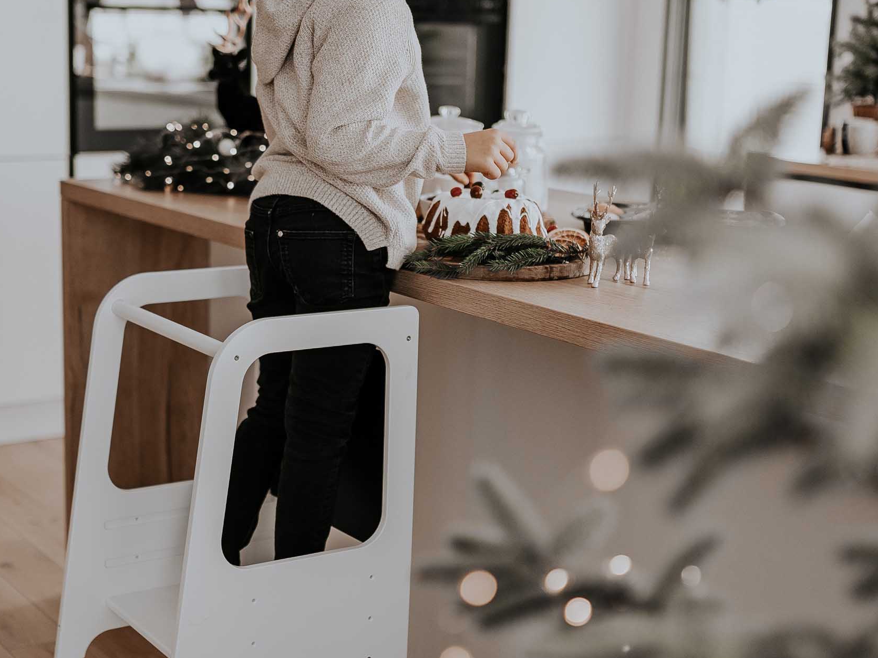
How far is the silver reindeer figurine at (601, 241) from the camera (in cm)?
170.1
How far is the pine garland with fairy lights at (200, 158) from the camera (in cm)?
248.2
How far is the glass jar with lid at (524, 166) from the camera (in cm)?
210.0
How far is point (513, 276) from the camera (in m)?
1.733
